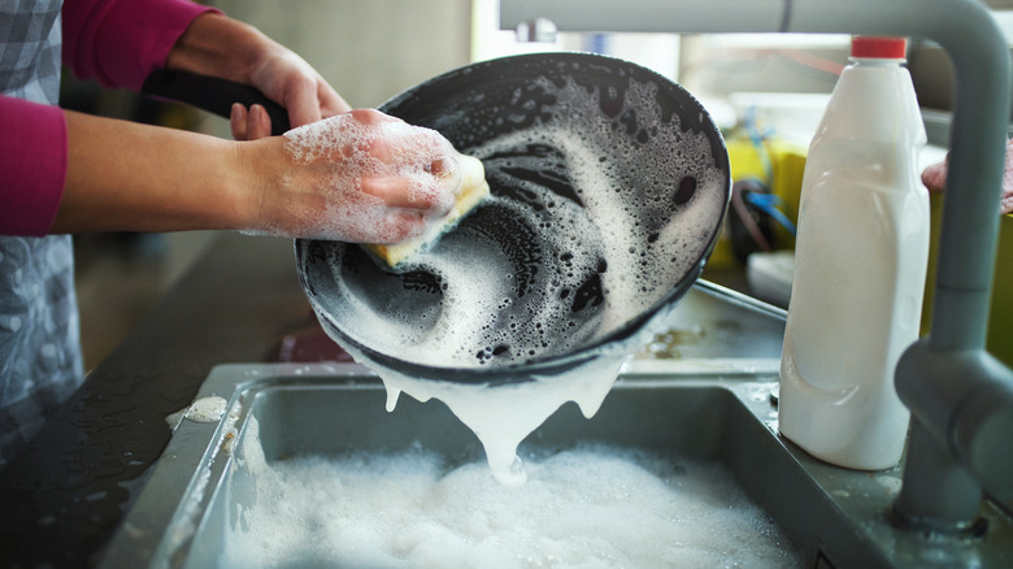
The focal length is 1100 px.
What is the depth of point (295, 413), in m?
0.83
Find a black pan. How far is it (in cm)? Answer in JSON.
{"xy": [540, 225], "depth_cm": 77.2}
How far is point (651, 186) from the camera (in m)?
0.72
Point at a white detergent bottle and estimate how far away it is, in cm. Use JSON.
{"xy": [857, 266], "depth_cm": 65.1}
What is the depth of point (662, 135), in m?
0.71
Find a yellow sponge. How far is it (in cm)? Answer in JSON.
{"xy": [457, 212], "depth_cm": 75.0}
